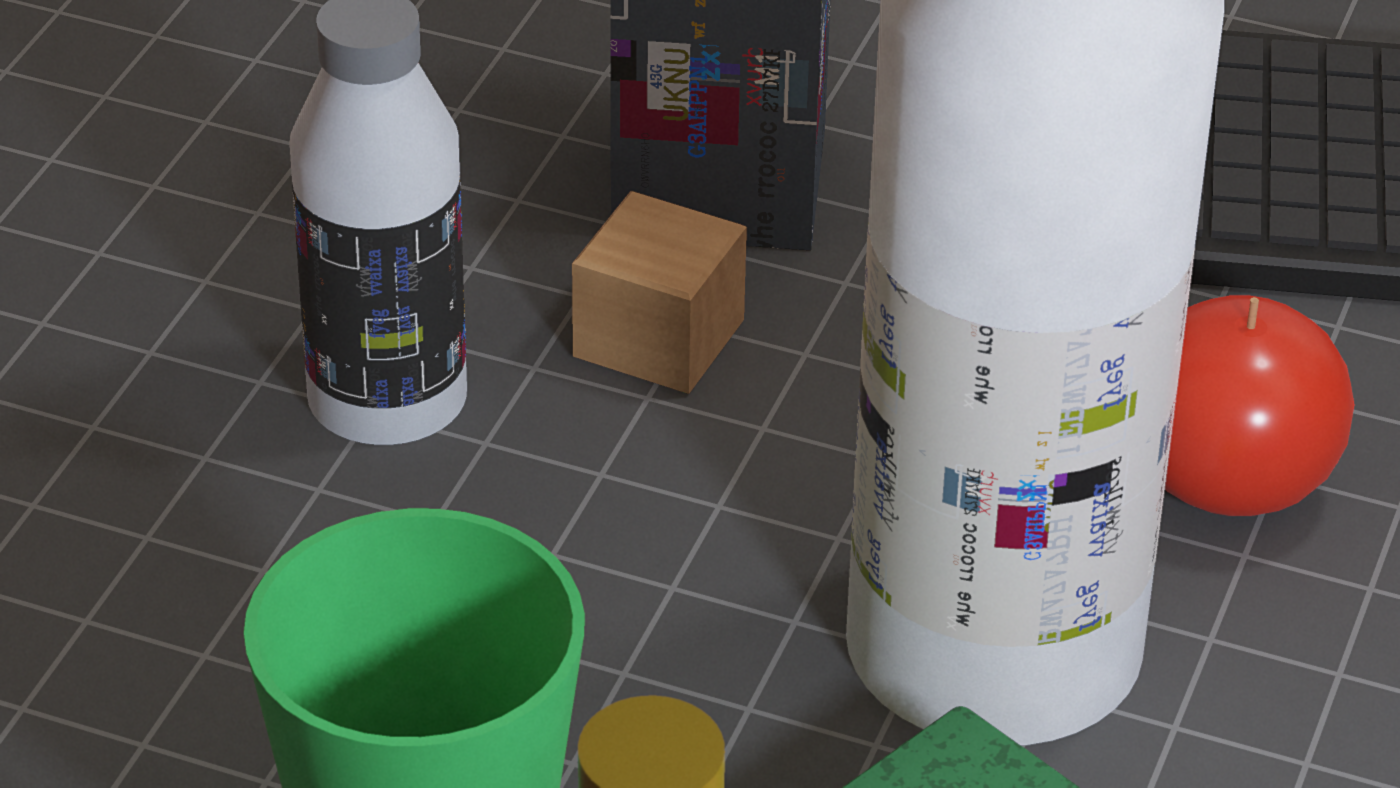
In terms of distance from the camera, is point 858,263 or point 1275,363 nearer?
point 1275,363

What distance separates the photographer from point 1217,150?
4.239ft

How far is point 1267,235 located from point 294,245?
321mm

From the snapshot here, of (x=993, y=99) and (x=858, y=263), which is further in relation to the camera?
(x=858, y=263)

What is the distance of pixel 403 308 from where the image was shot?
1165 millimetres

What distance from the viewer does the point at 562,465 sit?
1193 millimetres

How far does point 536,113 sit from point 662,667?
0.28 meters

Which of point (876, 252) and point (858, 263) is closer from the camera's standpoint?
point (876, 252)

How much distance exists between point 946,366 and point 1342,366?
189mm

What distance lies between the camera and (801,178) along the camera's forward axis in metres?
1.25

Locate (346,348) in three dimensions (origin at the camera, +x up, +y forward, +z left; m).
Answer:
(0.014, 1.176, 0.108)

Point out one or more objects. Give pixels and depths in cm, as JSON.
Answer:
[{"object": "bottle", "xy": [378, 231], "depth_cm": 114.4}]

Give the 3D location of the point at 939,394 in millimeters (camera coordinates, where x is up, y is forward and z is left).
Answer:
(0, 1027, -64)

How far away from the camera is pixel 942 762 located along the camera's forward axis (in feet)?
3.42

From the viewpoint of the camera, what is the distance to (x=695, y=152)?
4.108 feet

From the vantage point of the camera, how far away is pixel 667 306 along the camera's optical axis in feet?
3.93

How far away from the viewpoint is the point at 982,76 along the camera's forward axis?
956mm

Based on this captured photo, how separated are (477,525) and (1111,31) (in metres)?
0.21
